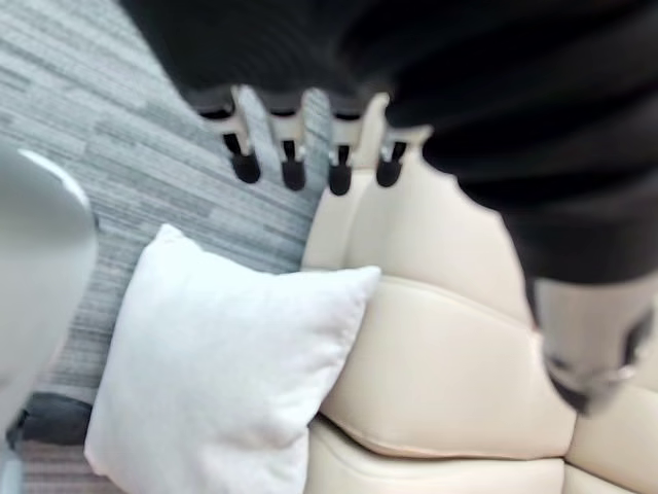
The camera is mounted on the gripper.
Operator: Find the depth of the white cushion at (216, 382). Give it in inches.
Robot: Around 13.4 inches
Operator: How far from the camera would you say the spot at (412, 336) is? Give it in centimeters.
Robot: Around 35.0 centimeters
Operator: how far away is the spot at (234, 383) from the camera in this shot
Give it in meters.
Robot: Around 0.333 meters
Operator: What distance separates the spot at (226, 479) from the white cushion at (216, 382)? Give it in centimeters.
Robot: Around 9.4 centimeters
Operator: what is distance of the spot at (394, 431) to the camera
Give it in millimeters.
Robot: Around 334 millimeters
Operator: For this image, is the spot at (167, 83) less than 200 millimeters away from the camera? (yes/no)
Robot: No
